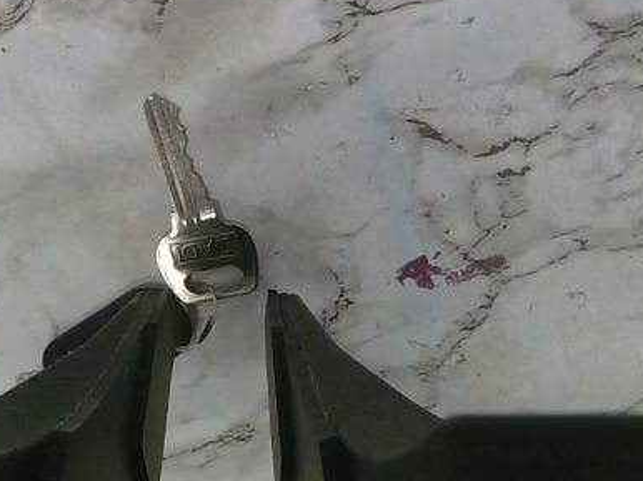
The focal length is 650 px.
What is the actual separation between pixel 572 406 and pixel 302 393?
11.2 cm

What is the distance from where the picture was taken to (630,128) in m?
0.14

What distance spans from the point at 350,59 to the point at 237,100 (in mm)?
26

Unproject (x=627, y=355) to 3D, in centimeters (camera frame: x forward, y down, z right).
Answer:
(16.7, 2.8, 7.4)

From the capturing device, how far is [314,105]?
0.473ft

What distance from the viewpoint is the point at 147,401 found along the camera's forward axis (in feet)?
0.34

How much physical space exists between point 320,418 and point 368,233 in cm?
8.2

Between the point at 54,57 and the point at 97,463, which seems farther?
the point at 54,57

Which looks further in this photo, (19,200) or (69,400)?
(19,200)

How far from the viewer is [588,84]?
14.0 centimetres

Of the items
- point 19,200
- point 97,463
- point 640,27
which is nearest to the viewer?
point 97,463

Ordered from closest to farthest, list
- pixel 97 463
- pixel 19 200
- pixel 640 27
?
pixel 97 463 < pixel 640 27 < pixel 19 200

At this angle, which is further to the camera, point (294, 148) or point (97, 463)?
point (294, 148)

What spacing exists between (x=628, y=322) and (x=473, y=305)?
0.04 m

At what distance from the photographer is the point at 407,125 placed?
0.476 ft

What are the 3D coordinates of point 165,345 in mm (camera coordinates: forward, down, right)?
(130, 21, -32)

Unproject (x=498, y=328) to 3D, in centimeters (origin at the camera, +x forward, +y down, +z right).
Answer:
(16.6, 2.2, 4.3)

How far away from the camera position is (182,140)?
14.8 centimetres

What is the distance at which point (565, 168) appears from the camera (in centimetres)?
14.8

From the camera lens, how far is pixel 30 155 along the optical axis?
0.15m

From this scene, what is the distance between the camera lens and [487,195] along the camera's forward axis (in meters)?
0.15

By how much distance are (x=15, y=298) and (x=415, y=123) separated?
113 millimetres

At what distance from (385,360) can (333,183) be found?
0.05 m
